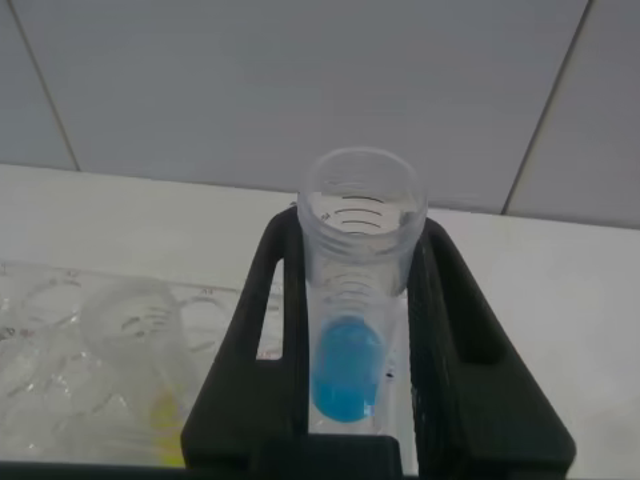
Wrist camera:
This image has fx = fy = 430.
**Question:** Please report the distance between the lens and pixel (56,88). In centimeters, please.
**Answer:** 36.0

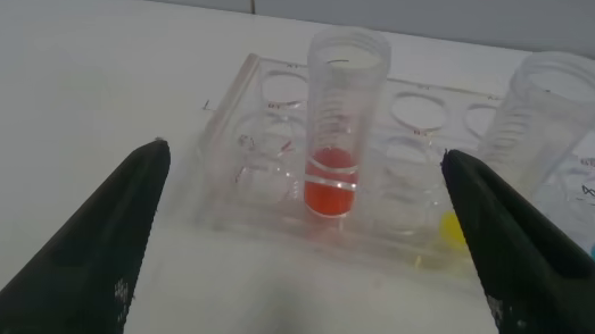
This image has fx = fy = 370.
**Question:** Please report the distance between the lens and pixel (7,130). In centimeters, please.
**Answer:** 27.8

